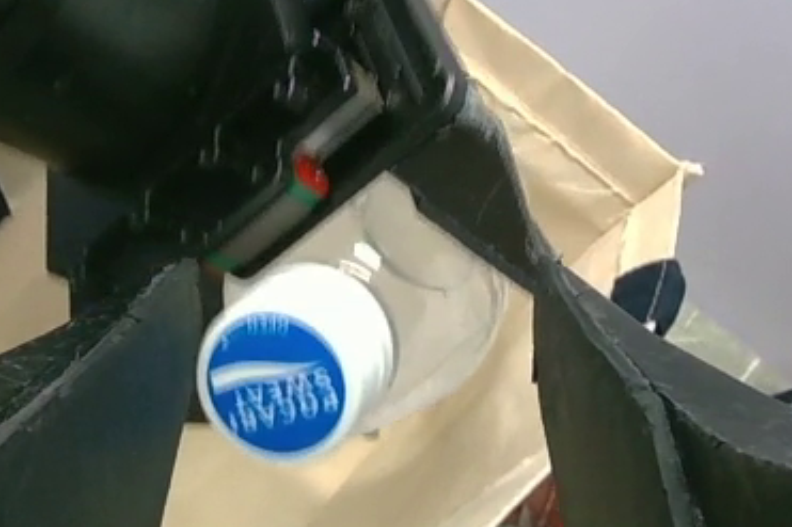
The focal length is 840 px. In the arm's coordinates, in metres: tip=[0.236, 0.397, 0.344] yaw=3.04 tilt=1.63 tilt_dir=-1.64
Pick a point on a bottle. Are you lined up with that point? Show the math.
Bottle: pixel (372, 318)
Where the gripper would land if lowered straight down: (362, 280)
Gap right in the picture ≈ 0.002 m
Gap up in the picture ≈ -0.008 m
Picture right, in the arm's axes = (cos(yaw), sin(yaw)) = (cos(3.04), sin(3.04)) = (-0.995, 0.101)
Picture up, in the arm's axes = (-sin(yaw), cos(yaw)) = (-0.101, -0.995)
Move = gap right × picture right + gap up × picture up = 0.002 × (-0.995, 0.101) + (-0.008) × (-0.101, -0.995) = (-0.001, 0.008) m
New position = tip + move = (0.236, 0.397) + (-0.001, 0.008) = (0.235, 0.405) m
Length of the move = √((-0.001)² + 0.008²) = 0.008 m
Lined up (within 0.02 m)? 0.008 < 0.02, so yes
